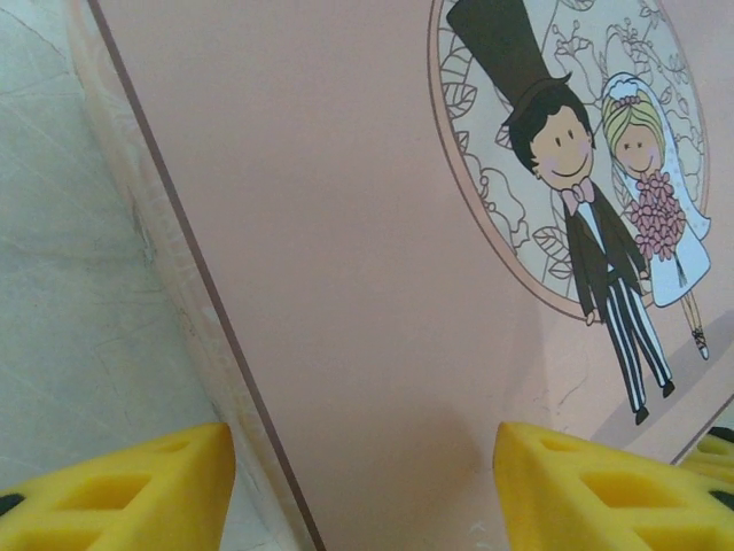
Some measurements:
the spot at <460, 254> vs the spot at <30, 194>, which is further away Looks like the spot at <30, 194>.
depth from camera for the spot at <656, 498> 67 mm, roughly.
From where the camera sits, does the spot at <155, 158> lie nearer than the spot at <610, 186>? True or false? True.
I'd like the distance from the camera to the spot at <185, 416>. Around 149 mm.
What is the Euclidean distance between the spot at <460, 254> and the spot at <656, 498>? roughly 57 mm
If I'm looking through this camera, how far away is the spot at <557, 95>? The spot at <557, 95> sits about 120 mm away.
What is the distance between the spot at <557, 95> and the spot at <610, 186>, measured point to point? That's roughly 31 mm.
